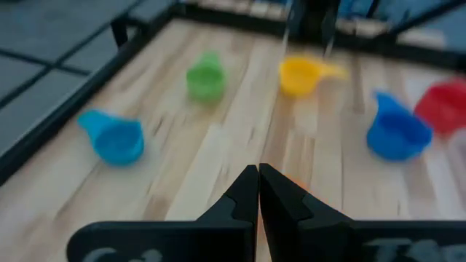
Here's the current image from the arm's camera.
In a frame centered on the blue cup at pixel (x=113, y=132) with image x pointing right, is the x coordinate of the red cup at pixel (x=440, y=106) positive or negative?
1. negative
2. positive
2

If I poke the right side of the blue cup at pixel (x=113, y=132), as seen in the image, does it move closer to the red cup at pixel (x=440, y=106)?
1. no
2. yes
1

